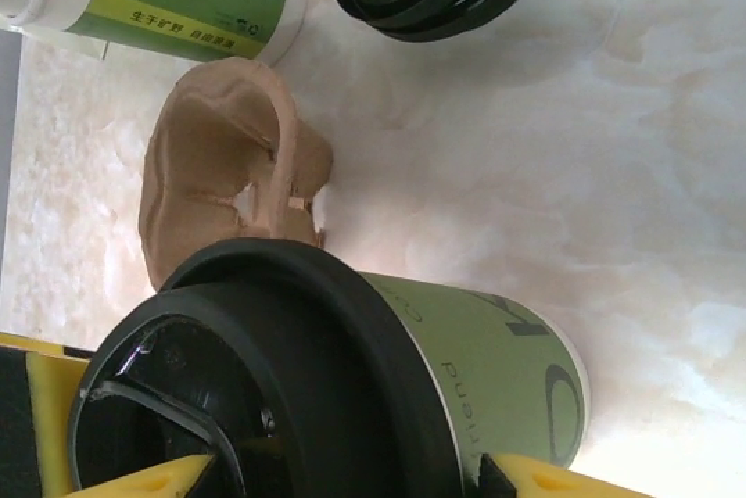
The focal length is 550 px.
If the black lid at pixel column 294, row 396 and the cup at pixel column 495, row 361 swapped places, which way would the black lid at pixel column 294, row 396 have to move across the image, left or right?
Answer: right
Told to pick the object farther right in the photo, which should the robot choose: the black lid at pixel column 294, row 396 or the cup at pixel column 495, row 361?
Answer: the cup
